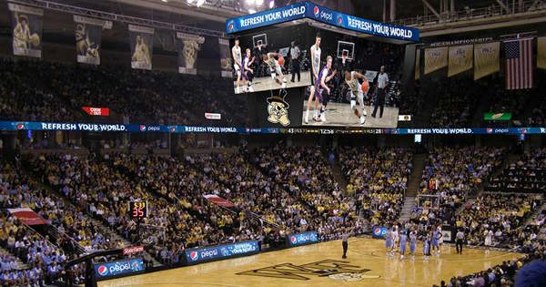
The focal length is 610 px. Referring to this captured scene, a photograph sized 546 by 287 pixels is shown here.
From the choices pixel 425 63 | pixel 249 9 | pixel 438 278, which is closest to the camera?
pixel 438 278

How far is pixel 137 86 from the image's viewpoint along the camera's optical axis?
42.3 metres

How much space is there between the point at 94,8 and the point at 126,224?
45.8 feet

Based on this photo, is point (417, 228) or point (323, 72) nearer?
point (323, 72)

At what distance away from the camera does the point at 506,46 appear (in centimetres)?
3859

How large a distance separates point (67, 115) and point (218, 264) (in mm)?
12988

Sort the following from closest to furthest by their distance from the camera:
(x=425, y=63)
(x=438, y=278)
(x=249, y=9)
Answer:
(x=438, y=278), (x=249, y=9), (x=425, y=63)

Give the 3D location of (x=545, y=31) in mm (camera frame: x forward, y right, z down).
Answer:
(41469, 18481, -7590)

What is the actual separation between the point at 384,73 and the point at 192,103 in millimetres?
20338

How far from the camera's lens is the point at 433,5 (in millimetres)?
45062

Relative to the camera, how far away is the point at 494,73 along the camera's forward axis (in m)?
43.8

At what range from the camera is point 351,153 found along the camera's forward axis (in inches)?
1897

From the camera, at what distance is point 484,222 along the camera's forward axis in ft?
115

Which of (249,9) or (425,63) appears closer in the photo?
(249,9)

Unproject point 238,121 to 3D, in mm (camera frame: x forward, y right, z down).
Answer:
(45219, -2523, -1615)

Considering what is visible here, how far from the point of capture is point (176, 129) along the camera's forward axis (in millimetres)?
39125

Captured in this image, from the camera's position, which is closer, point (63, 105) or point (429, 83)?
point (63, 105)

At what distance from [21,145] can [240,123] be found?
51.5ft

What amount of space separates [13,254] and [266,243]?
13203 millimetres

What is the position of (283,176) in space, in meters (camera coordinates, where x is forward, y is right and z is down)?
(43.88, 0.75, 2.35)

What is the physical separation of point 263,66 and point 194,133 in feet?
66.8

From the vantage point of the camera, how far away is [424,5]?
42375 mm

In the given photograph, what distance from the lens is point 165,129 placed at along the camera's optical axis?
38.6m
